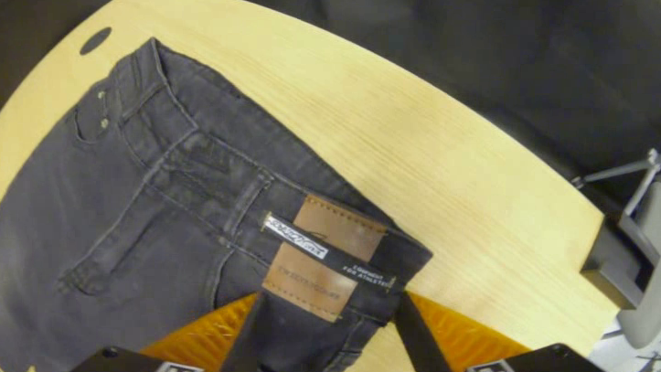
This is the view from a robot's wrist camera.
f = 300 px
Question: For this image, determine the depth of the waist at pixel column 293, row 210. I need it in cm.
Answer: 15.0

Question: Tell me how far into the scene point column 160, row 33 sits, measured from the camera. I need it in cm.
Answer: 21.3

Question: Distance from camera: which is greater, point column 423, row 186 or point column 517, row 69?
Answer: point column 517, row 69

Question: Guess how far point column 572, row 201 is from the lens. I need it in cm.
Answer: 14.9

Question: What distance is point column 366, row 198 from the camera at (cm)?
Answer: 15.5

